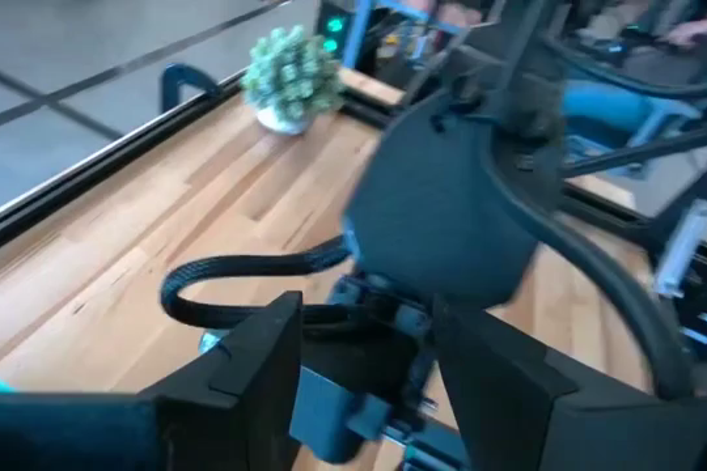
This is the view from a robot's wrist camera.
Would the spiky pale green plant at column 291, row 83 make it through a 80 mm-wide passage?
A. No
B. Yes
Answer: A. No
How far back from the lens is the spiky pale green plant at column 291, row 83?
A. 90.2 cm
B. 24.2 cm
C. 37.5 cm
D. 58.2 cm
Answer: D. 58.2 cm
